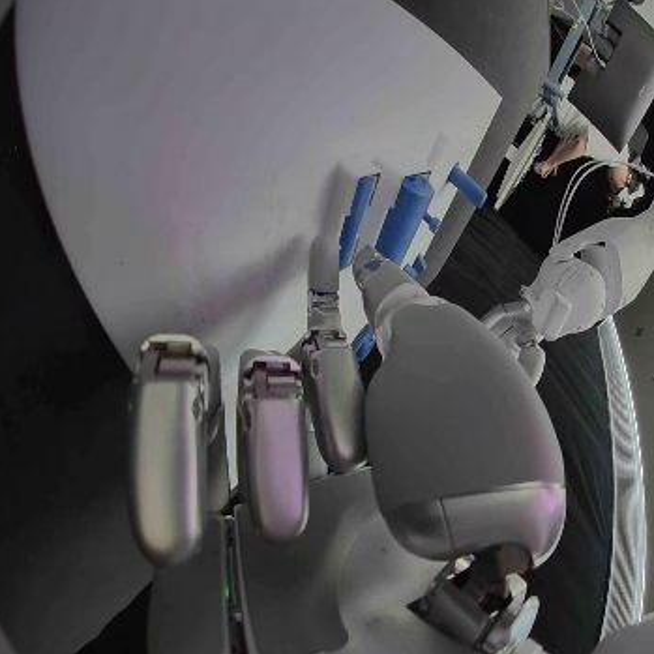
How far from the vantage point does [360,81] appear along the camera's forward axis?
8.5cm

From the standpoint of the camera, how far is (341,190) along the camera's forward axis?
0.116m

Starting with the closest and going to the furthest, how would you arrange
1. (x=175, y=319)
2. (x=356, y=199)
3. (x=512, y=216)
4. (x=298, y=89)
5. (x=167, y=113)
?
1. (x=167, y=113)
2. (x=298, y=89)
3. (x=175, y=319)
4. (x=356, y=199)
5. (x=512, y=216)

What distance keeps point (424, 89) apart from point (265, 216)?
0.108m

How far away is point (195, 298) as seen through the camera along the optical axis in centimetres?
9.6

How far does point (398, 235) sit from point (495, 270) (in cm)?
191.3

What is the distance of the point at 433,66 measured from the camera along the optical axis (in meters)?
0.103

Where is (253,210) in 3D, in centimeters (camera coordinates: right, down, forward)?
(-2.9, -3.6, 9.3)

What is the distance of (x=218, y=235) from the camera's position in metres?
0.087

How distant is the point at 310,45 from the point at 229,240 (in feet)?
0.207

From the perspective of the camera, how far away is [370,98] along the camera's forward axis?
0.309 ft

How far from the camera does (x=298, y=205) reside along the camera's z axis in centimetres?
10.9

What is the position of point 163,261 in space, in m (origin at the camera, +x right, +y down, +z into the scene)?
(-0.055, -0.017, 0.075)

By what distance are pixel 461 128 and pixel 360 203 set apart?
5.80 inches

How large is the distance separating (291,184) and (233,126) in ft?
0.118

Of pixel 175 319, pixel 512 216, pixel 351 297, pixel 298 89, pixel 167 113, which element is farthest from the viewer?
pixel 512 216

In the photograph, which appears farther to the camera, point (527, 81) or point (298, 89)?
point (527, 81)

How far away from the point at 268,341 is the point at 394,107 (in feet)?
0.436

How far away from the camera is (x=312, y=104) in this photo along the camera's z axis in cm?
7.9

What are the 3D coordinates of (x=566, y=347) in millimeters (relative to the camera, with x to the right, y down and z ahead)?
(1868, 138, 1394)

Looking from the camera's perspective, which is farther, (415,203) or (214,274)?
(415,203)

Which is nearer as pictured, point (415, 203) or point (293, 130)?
point (293, 130)

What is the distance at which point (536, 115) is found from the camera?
3.058ft
